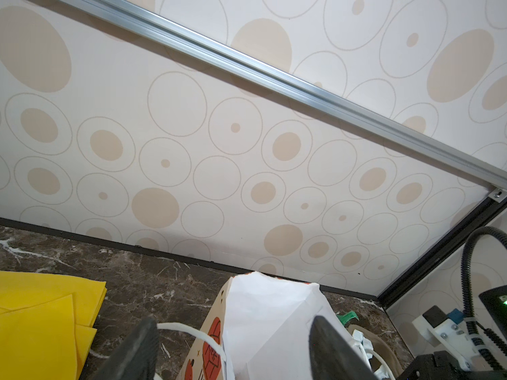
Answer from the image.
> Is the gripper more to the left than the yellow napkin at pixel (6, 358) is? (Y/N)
N.
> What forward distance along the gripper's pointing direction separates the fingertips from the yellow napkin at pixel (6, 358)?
102 mm.
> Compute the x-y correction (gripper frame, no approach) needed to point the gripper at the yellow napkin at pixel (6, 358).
Left: 273 mm / down: 194 mm.
